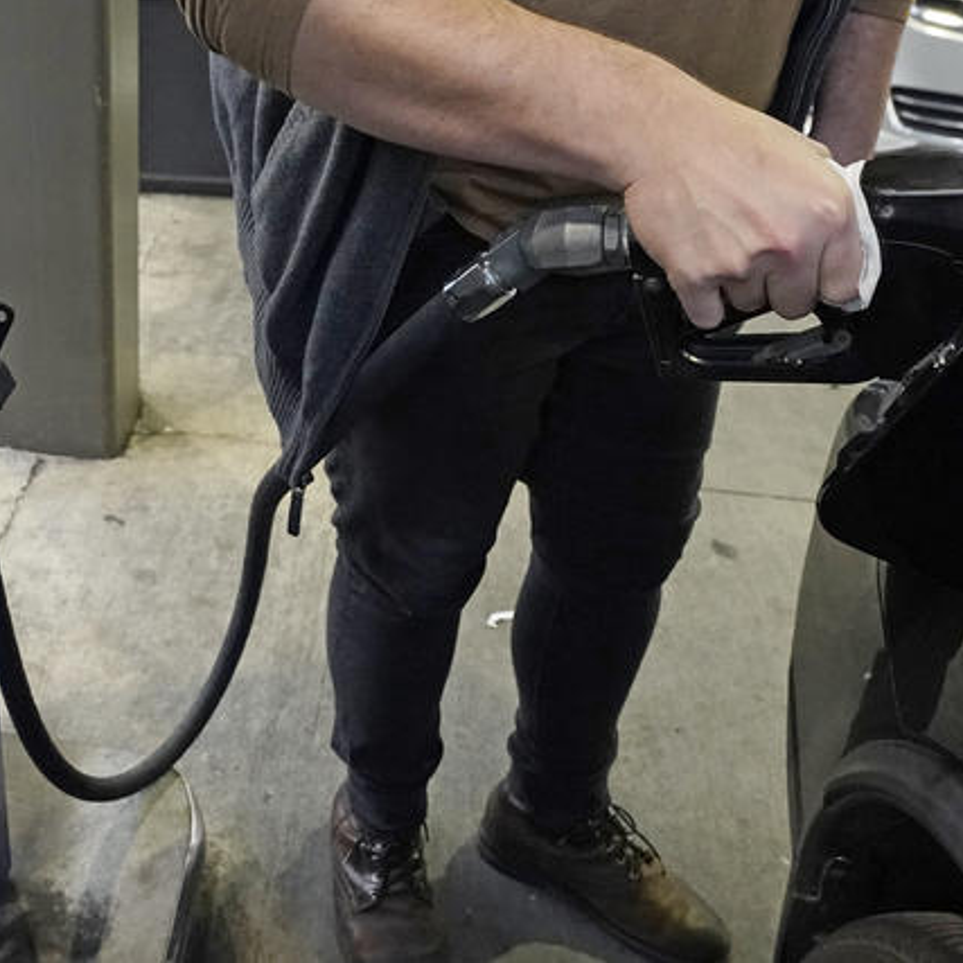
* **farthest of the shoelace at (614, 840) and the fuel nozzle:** shoelace
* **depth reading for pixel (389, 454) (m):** 2.0
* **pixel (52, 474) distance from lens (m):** 3.2
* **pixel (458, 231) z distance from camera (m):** 1.8
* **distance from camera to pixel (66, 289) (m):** 3.1
